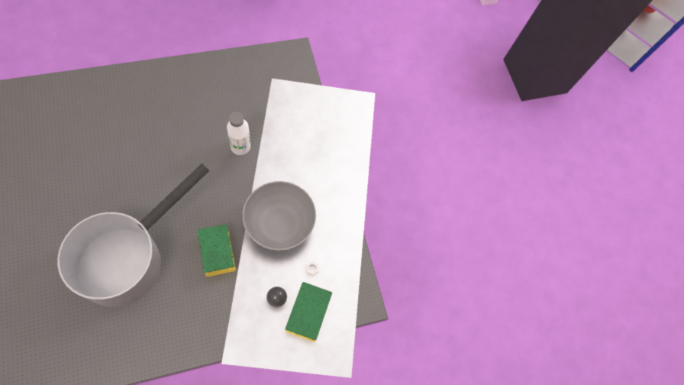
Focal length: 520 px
From where the picture was taken, the sponge near (308, 312) is about 41 inches away.
In this image, the depth of the pot near (117, 252) is roughly 43 inches.
Comparing the surface at (229, 252) with the surface at (576, 305), the nearer to the camera is the surface at (229, 252).
